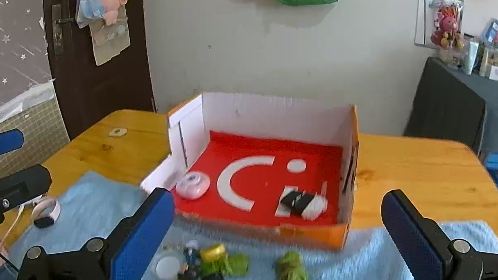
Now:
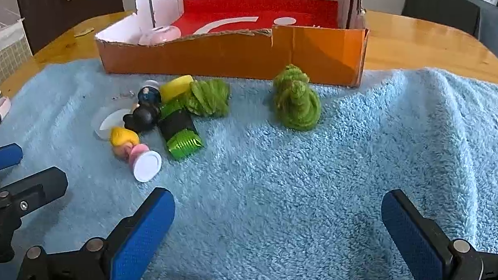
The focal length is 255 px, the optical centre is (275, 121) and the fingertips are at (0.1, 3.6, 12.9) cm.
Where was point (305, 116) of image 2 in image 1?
out of view
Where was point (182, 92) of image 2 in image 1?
[217, 259]
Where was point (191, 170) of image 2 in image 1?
out of view
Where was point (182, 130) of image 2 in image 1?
out of view
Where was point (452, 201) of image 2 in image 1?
out of view
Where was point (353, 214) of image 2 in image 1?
out of view
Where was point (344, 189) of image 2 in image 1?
out of view
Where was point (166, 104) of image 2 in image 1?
[205, 264]
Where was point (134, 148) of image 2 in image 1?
out of view
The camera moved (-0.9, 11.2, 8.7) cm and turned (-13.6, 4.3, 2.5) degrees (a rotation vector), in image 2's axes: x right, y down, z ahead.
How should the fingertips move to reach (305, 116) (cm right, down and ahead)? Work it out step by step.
Match in image 1: out of view, so can't triangulate
Depth ≈ 15.7 cm
Right of the camera = (x - centre x) * depth / focal length = (305 - 275) * 15.7 / 255 = 1.8 cm
Down from the camera = (y - centre y) * depth / focal length = (116 - 121) * 15.7 / 255 = -0.3 cm
Offset = (right, down, depth) - fingertips = (1.8, -0.3, 15.7) - (0.1, 3.6, 12.9) = (1.7, -3.9, 2.8) cm
If I closed now, would that point be between the fingertips? no
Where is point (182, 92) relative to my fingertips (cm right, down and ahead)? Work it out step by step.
Match in image 1: (217, 259)
Lens distortion: too large to triangulate
Depth ≈ 17.2 cm
Right of the camera ≈ -6.6 cm
Down from the camera ≈ -2.1 cm
Offset = (right, down, depth) - fingertips = (-6.6, -2.1, 17.2) - (0.1, 3.6, 12.9) = (-6.7, -5.7, 4.3) cm
If I closed now, would that point be between the fingertips? no
